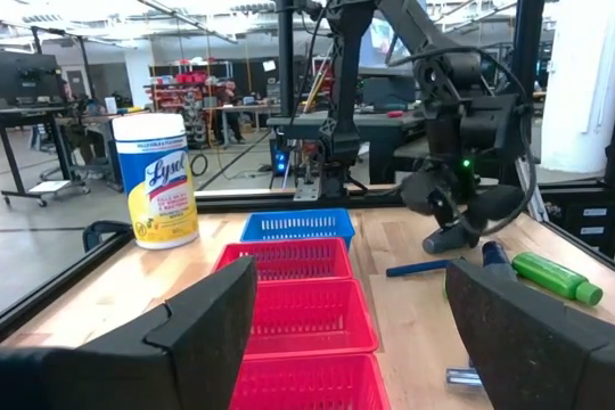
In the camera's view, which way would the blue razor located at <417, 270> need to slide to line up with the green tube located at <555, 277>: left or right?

right

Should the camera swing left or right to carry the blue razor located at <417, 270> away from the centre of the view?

left

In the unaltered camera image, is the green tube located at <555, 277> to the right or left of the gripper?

right

